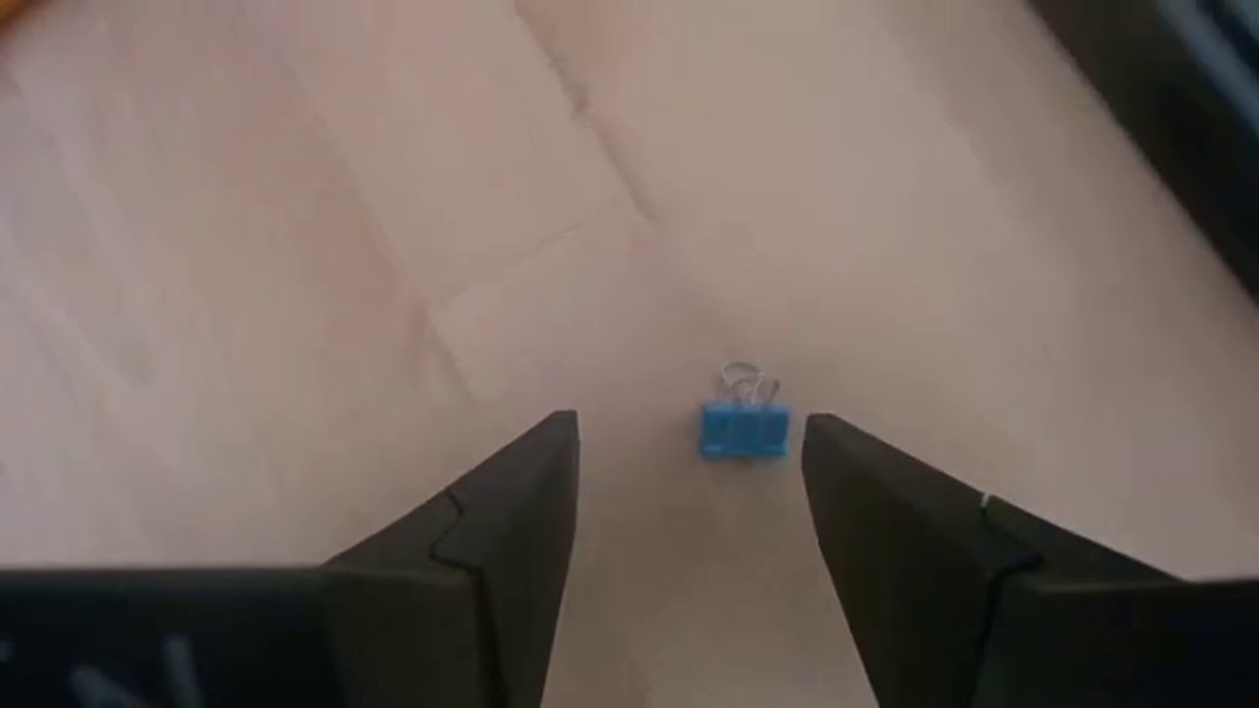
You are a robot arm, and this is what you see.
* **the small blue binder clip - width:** 17 millimeters
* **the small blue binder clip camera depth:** 120 millimeters
